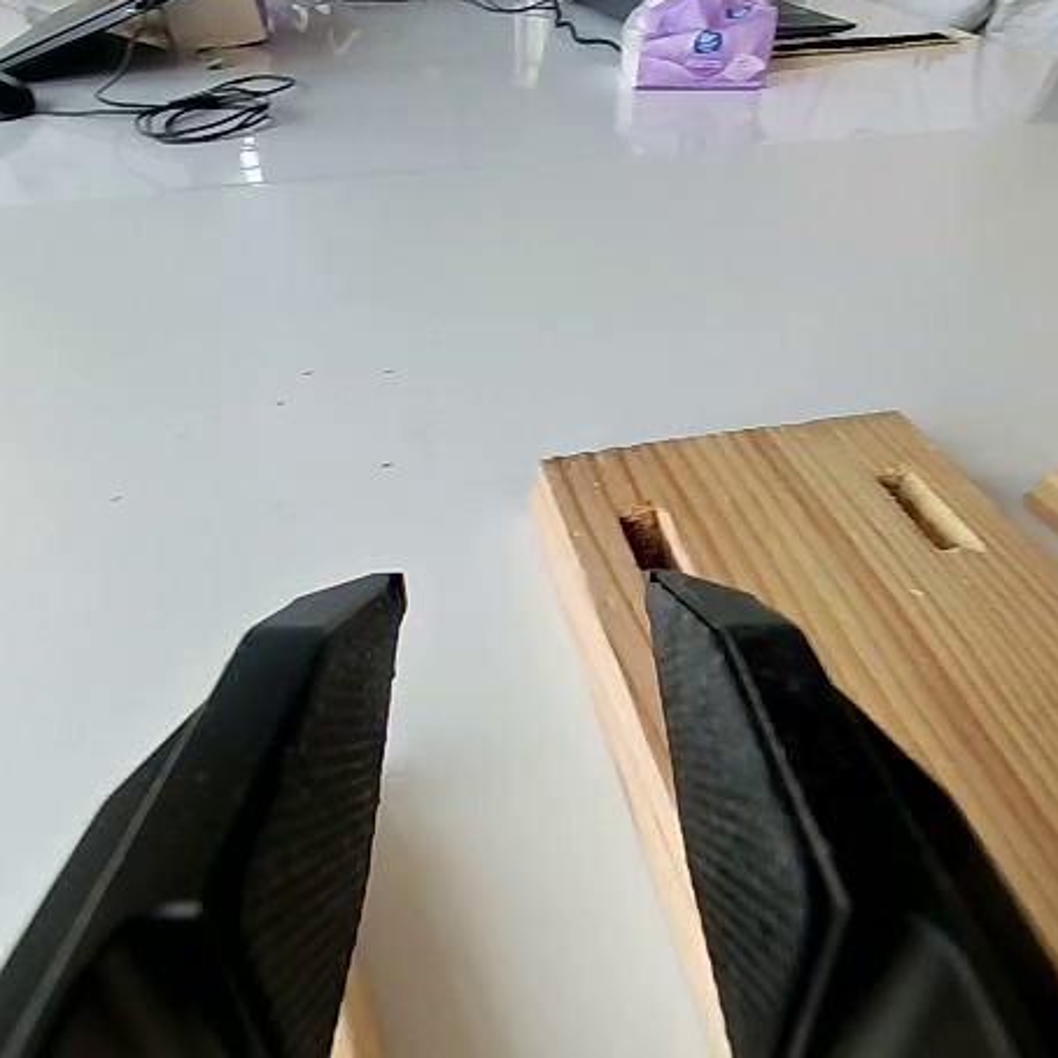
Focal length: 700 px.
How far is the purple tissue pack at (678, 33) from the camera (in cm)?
60.6
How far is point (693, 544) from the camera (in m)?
0.198
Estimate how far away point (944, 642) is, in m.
0.175
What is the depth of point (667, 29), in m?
0.603
